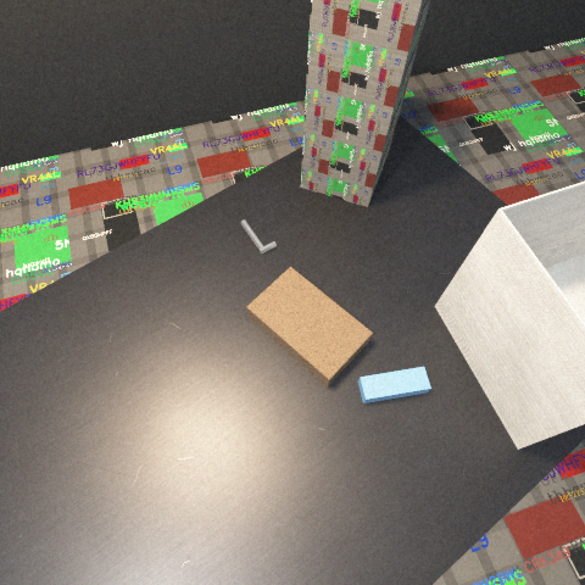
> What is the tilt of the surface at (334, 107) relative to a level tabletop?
90°
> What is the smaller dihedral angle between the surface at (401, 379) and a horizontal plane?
0°
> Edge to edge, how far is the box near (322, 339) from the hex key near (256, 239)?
4 cm
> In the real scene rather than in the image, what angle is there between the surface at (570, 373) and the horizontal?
90°
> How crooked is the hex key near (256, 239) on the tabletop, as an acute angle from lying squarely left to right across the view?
58°
